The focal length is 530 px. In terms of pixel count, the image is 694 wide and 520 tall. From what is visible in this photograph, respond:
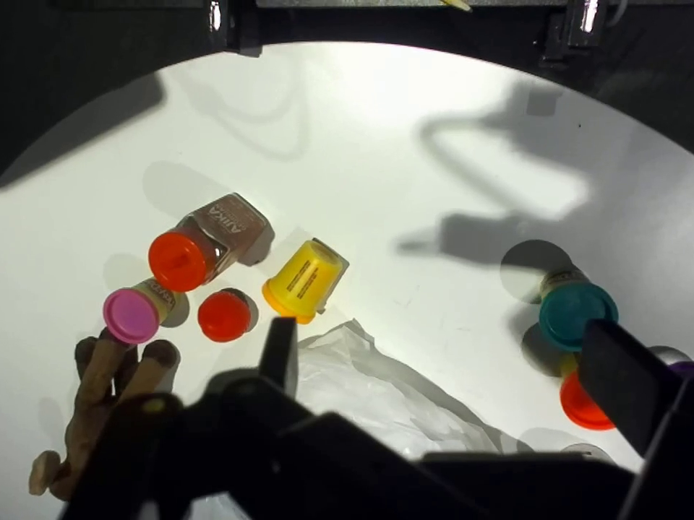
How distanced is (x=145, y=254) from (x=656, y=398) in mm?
460

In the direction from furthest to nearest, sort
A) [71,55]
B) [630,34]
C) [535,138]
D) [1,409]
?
[71,55]
[630,34]
[1,409]
[535,138]

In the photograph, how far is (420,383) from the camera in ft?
1.533

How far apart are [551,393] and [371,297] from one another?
0.174m

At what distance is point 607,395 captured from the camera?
0.476 ft

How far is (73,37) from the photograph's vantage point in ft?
3.999

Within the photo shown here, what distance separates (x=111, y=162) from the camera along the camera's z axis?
18.63 inches

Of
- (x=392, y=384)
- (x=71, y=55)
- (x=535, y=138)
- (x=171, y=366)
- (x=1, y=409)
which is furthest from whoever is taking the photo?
(x=71, y=55)

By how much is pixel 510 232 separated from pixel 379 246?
105 mm

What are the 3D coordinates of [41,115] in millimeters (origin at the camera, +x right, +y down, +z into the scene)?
(-753, -356, 1300)

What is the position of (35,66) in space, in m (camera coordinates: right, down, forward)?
(-0.747, -0.465, 1.264)

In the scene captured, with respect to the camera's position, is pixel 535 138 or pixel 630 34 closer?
pixel 535 138

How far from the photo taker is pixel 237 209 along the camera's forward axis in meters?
0.428

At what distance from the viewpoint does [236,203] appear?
1.428 ft

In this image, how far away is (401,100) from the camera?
0.399 metres

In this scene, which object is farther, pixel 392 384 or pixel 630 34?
pixel 630 34

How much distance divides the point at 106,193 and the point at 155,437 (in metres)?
0.441

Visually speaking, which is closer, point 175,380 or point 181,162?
point 181,162

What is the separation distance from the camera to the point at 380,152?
41.7 centimetres

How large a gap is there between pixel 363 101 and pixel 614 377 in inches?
12.26

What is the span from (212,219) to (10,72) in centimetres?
122.5

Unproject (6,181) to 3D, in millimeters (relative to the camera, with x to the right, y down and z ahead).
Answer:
(-326, -75, 505)

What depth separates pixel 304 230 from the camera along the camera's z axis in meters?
0.457
